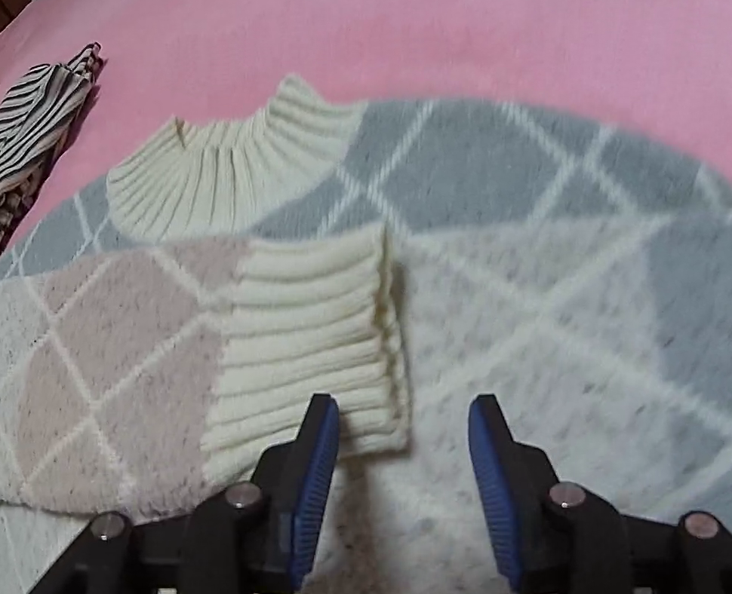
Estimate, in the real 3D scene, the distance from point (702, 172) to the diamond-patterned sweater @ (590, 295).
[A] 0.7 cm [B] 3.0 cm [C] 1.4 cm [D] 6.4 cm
D
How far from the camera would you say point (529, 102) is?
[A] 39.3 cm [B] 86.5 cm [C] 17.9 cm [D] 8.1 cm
C
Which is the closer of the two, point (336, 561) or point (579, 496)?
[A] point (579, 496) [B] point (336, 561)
A
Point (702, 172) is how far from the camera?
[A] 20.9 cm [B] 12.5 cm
B
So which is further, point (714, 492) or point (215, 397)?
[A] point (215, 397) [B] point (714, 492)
A
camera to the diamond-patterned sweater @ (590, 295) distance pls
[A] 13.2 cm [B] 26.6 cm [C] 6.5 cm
A
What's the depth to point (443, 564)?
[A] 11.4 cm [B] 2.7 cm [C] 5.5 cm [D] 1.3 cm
A
